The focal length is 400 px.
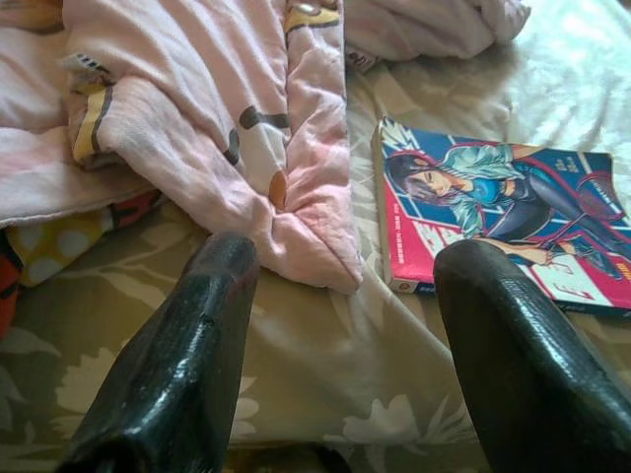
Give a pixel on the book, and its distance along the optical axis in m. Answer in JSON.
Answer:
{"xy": [503, 217], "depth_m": 0.304}

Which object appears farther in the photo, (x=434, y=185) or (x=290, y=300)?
(x=434, y=185)

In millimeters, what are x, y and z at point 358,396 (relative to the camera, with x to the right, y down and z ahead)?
(25, 96, 240)

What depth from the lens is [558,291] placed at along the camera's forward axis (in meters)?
0.27

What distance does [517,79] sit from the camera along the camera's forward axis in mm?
458

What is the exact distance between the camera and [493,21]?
1.304 feet

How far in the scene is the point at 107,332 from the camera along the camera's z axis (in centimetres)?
21.8

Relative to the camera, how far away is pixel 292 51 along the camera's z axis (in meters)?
0.30

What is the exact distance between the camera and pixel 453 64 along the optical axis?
1.446 feet

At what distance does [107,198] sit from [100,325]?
7.2 centimetres

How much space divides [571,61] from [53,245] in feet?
2.06

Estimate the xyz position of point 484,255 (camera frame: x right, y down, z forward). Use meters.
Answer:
(0.037, 0.004, 0.088)

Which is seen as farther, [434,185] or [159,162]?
[434,185]

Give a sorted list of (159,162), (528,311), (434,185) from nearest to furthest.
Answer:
(528,311)
(159,162)
(434,185)

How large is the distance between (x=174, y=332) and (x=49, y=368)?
0.20 meters

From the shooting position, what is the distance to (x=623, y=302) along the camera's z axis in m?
0.28

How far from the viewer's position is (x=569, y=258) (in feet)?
0.96

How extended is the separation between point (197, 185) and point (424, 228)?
158 millimetres
